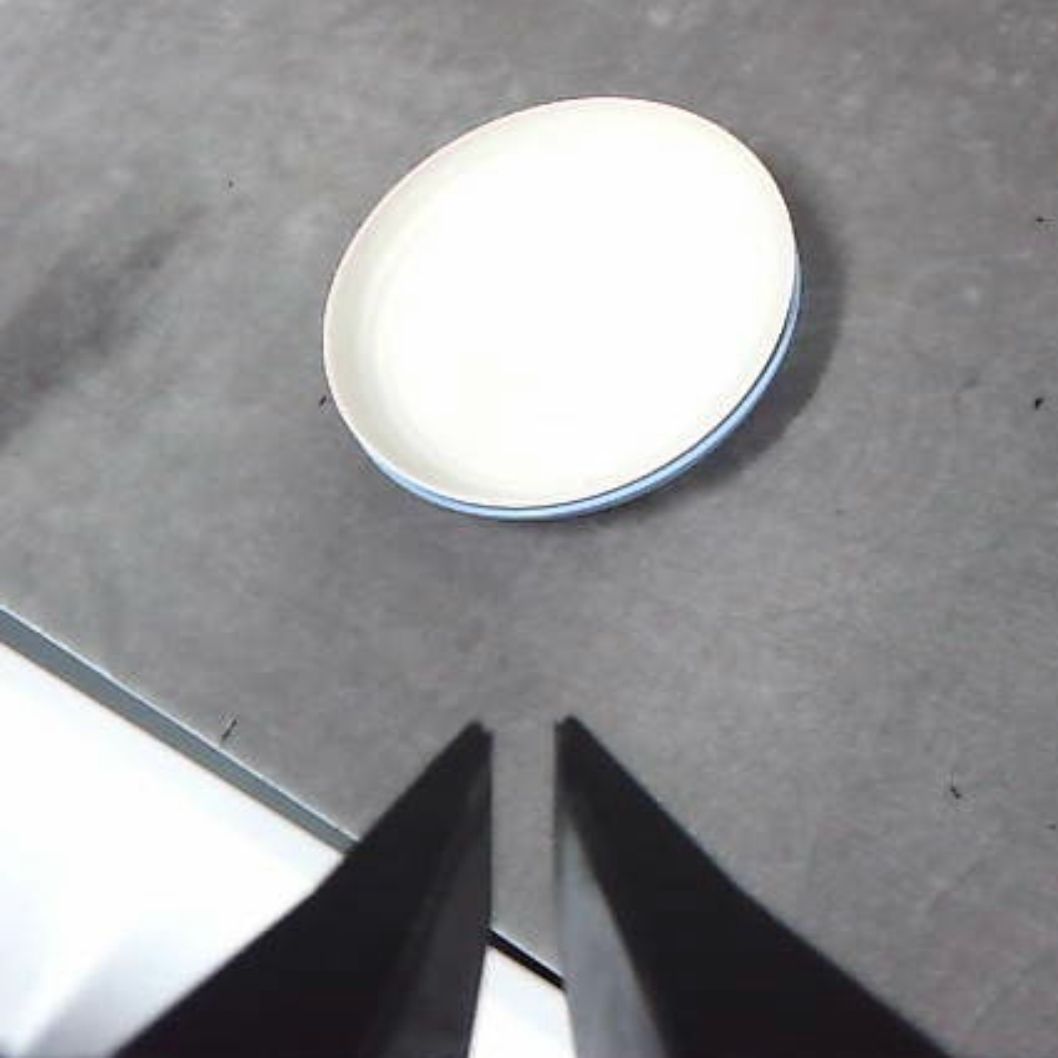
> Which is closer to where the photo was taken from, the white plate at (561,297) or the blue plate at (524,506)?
It looks like the blue plate is nearer.
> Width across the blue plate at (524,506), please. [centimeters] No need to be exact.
Around 20 centimeters across.
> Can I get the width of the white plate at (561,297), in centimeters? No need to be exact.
roughly 20 centimeters
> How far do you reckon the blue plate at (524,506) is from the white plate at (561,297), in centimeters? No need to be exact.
Estimated: 12 centimeters.
